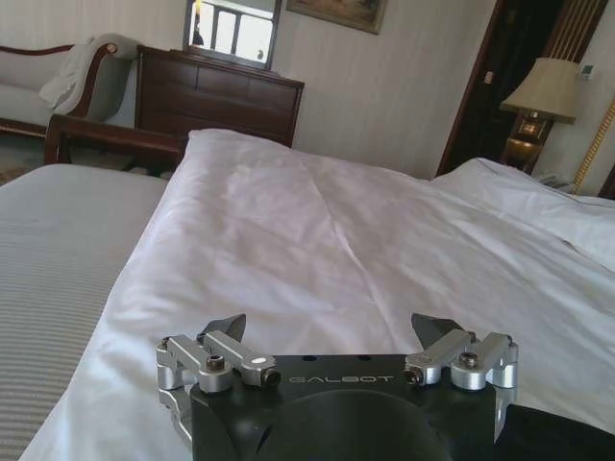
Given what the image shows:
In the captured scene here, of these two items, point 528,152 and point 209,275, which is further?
point 528,152

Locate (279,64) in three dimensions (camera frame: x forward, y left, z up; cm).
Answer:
(314.4, 25.8, 142.3)

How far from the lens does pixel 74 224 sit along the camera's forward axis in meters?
0.889

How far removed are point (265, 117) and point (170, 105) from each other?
2.223 feet

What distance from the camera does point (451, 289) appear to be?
1.978 feet

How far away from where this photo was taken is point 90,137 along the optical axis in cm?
132.9

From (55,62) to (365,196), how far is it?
9.489 feet

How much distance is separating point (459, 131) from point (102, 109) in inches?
116.80

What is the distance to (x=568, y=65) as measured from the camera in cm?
215.6

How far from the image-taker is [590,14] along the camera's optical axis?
2.318 metres

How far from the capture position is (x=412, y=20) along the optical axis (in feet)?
10.481

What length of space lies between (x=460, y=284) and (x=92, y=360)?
53.2 centimetres

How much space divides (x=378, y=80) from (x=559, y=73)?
59.17 inches

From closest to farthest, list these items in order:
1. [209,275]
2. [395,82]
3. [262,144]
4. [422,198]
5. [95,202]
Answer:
[209,275]
[95,202]
[422,198]
[262,144]
[395,82]

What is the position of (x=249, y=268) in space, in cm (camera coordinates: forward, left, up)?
(51.1, 8.2, -4.4)

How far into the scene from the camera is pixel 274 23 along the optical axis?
9.692 ft

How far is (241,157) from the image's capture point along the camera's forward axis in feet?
3.679

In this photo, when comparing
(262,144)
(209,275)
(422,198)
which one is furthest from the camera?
(262,144)

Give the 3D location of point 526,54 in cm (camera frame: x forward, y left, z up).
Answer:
(319.9, -182.8, 154.3)

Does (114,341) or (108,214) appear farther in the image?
(108,214)

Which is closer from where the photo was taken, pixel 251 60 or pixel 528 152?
pixel 528 152

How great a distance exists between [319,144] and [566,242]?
261.7 cm

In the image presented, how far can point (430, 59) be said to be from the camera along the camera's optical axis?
3.346m
